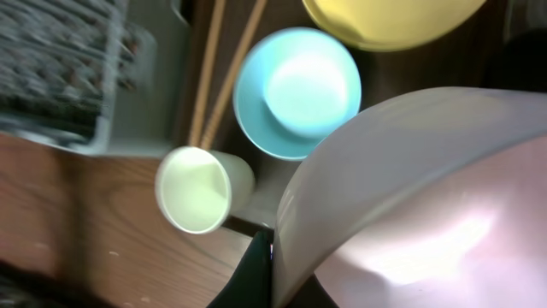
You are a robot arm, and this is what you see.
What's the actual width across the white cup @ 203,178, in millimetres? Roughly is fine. Around 91mm.
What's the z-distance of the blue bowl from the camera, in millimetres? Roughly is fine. Around 272mm.
